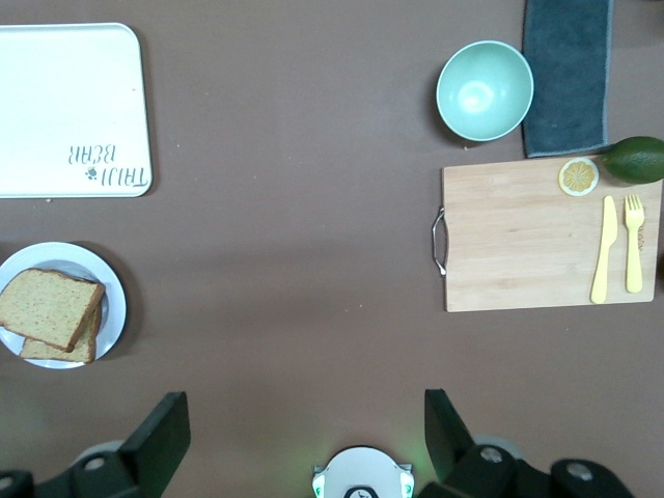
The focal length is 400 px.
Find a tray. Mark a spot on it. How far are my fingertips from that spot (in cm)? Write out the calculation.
Where the fingertips would meet: at (307, 396), depth ≈ 16.4 cm
Tray: at (67, 109), depth ≈ 64.6 cm
Ahead = object depth - fingertip depth = 64.6 - 16.4 = 48.2 cm
Right of the fingertips ≈ -42.3 cm
Down from the fingertips ≈ -29.0 cm
Total distance = √(ahead² + right² + down²) = √(48.2² + (-42.3)² + (-29.0)²) = 70.4 cm
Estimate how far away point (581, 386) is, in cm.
68.0
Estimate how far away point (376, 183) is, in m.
0.640
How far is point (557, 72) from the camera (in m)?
0.591
